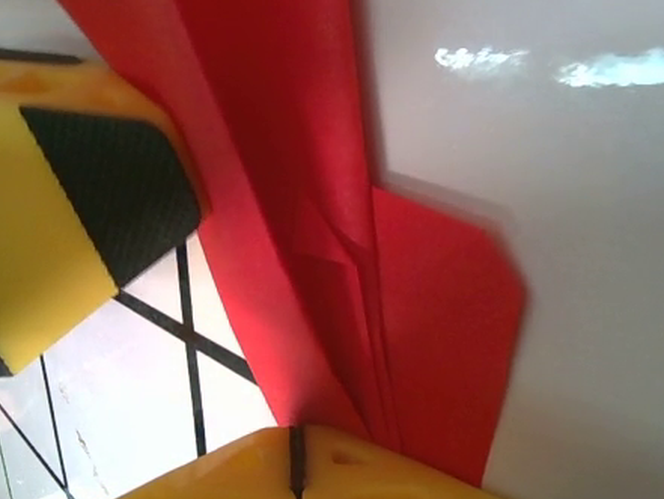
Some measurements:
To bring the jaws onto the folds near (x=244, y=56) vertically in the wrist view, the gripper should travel 0.060 m up.
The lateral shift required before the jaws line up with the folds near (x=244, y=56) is 0.008 m left.
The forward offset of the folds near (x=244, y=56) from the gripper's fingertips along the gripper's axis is 0.009 m.
